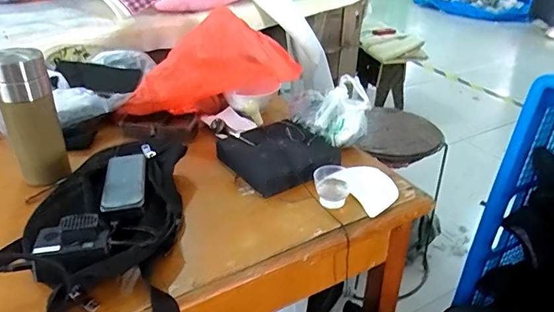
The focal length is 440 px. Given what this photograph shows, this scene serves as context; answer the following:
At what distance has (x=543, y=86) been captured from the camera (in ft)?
2.511

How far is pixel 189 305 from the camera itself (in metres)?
0.490

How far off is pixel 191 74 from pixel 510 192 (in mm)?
666

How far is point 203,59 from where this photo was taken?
0.775m

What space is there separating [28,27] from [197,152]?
0.444 m

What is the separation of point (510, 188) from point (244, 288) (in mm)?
617

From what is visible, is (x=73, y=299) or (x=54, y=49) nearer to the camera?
(x=73, y=299)

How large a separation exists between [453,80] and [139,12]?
212.9 centimetres

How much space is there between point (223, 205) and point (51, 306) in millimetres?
252

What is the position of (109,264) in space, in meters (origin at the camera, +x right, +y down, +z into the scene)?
(-0.181, 0.118, 0.476)

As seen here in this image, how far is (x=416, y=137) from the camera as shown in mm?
1125

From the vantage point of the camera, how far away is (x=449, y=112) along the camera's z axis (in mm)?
2241

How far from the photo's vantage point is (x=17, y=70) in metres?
0.572

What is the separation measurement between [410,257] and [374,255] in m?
0.698

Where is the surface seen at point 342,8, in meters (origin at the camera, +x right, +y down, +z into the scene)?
(0.184, -0.411, 1.230)

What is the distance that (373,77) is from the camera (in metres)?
2.141

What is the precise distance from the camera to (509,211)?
35.99 inches

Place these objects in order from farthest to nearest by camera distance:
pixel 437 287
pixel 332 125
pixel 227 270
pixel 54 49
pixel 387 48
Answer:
pixel 387 48
pixel 437 287
pixel 54 49
pixel 332 125
pixel 227 270

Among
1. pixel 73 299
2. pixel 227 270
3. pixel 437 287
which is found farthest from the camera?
pixel 437 287

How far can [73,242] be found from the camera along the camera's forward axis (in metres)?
0.479

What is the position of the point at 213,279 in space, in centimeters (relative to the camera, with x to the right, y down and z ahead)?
(-7.3, 14.3, 50.9)

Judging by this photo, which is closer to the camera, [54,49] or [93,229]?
[93,229]

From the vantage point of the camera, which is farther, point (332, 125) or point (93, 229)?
point (332, 125)
